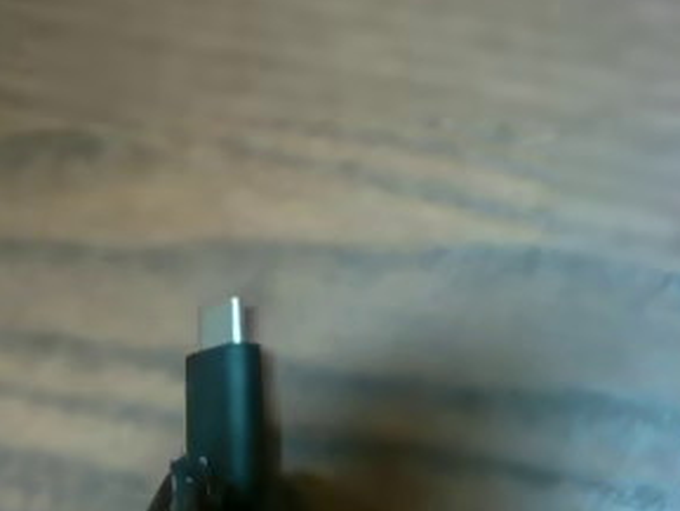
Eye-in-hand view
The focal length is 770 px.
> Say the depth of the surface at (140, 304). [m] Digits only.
0.11
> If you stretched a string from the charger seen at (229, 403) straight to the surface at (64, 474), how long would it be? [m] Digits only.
0.03
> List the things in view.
A black USB-C style connector with a metal tip, a small dark part at the bottom edge and a wood-grained surface are in view.
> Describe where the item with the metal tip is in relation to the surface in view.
The black connector with the metal tip is over the wood-grained surface.
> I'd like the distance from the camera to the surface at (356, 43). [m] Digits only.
0.13
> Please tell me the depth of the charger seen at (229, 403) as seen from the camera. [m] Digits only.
0.10
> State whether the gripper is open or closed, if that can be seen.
It can't be told from this photo, because the gripper's jaws aren't clearly in view.
